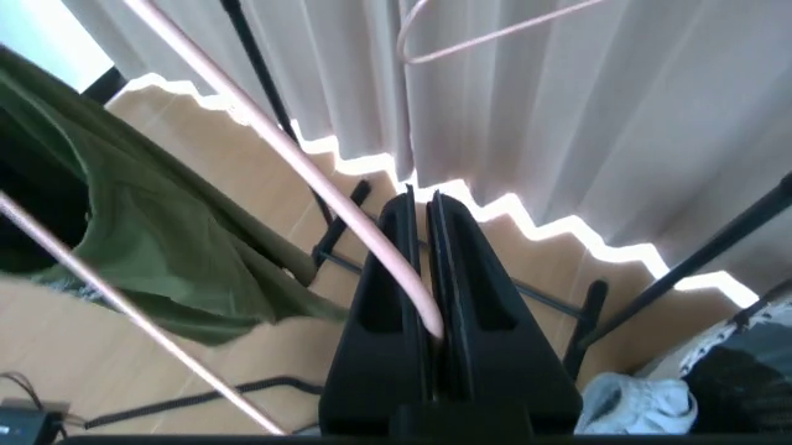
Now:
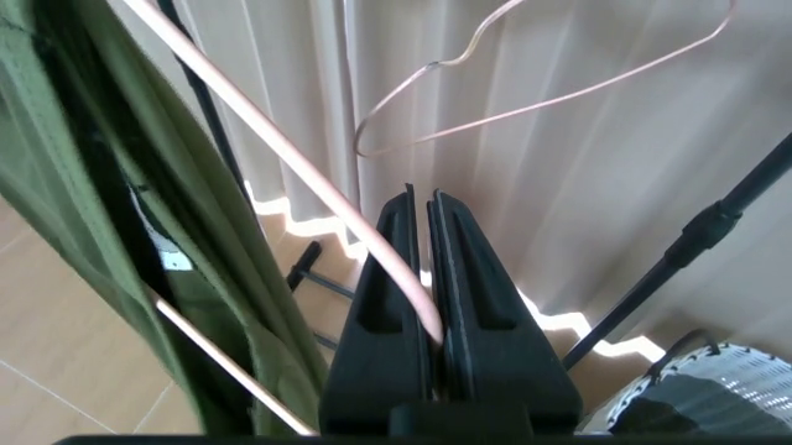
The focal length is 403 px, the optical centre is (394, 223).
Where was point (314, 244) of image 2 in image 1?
[363, 182]
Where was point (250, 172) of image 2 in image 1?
[297, 109]
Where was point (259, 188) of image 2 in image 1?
[307, 126]
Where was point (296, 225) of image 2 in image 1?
[345, 163]
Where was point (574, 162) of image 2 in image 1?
[657, 81]
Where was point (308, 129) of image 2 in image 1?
[353, 58]
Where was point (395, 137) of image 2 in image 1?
[446, 62]
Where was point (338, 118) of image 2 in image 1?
[384, 43]
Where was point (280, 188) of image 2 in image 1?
[327, 126]
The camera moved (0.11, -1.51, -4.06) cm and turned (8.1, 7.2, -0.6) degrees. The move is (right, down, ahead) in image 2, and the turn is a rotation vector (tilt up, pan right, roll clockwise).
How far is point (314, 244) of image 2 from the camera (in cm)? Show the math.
Match in image 1: (363, 182)
Lens distortion: small
With the camera's turn undone = (363, 182) rotated by (-8.1, -7.2, 0.6) degrees = (312, 238)
Disparity in y = 238 − 244 = -6 px, too small to triangulate
Estimated depth ≈ 126.3 cm
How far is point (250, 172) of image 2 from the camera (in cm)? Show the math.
Match in image 1: (297, 109)
Lens distortion: small
With the camera's turn undone = (297, 109) rotated by (-8.1, -7.2, 0.6) degrees = (246, 164)
Disparity in y = 164 − 172 = -8 px, too small to triangulate
Estimated depth ≈ 120.9 cm
